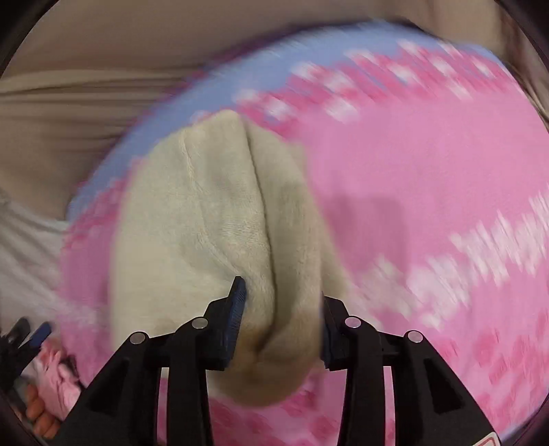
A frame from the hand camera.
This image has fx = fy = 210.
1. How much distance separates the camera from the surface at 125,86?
Looking through the camera, the surface at 125,86 is about 32.3 centimeters away.
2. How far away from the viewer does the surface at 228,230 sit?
The surface at 228,230 has a depth from the camera of 13.1 centimeters.
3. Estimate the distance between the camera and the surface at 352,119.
The distance between the camera and the surface at 352,119 comes out to 20.5 centimeters.
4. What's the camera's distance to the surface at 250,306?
In this image, the depth of the surface at 250,306 is roughly 11.0 centimeters.
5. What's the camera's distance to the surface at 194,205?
The distance between the camera and the surface at 194,205 comes out to 15.0 centimeters.
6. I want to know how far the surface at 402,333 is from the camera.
The distance between the lens and the surface at 402,333 is 13.7 centimeters.
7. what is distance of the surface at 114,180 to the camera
The depth at the surface at 114,180 is 38.8 centimeters.
